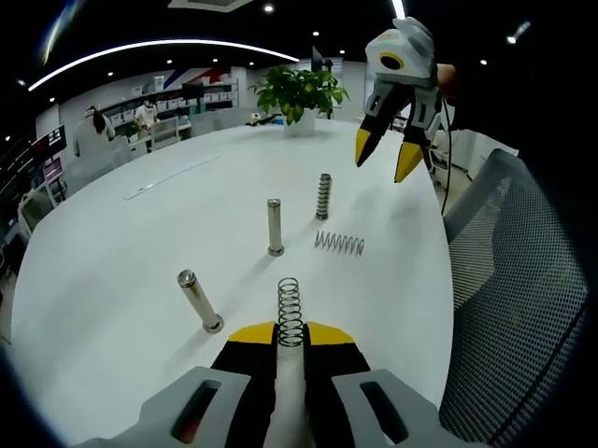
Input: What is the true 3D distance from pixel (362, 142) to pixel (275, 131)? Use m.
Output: 0.852 metres.
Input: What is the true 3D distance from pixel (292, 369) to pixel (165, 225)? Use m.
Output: 0.248 metres.
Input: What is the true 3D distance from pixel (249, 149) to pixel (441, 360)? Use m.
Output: 0.653 metres.
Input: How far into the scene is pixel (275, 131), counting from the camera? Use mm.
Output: 937 millimetres.
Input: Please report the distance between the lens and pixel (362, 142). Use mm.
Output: 218 millimetres.
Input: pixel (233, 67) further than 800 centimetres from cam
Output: No.
